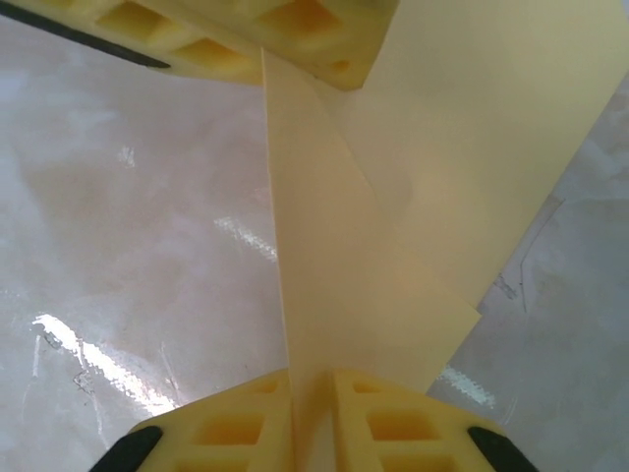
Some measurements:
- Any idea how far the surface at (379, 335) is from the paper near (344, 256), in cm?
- approximately 2.6 cm
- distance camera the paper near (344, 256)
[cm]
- approximately 11.6 cm
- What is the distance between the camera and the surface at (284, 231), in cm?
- approximately 11.7 cm
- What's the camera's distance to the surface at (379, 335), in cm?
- approximately 11.4 cm
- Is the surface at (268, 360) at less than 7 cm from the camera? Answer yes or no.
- no
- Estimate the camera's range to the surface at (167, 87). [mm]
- approximately 120 mm
